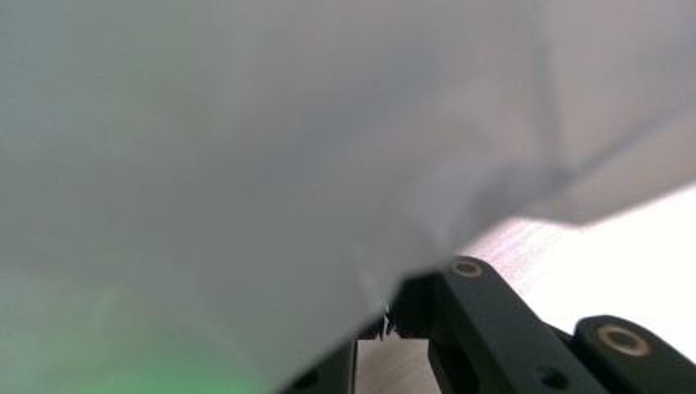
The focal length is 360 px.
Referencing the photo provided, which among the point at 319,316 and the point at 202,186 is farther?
the point at 202,186

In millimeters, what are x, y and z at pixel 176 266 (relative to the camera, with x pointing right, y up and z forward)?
(-53, -21, 109)

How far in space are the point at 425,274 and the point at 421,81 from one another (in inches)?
2.78

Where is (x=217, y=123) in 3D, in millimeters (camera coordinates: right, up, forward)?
(-45, 25, 123)

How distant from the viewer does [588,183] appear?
0.383ft

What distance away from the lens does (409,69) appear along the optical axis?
123 mm

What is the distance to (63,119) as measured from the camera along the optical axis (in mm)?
130

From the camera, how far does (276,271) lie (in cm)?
10.1

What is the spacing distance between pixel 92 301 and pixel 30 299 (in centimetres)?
2.2

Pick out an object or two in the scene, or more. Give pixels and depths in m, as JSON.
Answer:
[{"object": "liner", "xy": [329, 164], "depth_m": 0.112}]

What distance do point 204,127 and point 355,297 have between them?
80mm

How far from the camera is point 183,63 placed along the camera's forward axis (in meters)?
0.129

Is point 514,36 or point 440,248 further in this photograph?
point 514,36

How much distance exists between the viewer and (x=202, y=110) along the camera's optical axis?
12.6 centimetres

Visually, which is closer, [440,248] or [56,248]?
[440,248]

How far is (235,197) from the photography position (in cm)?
11.6

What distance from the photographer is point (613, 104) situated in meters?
0.104

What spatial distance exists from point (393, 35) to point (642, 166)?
8.7 cm
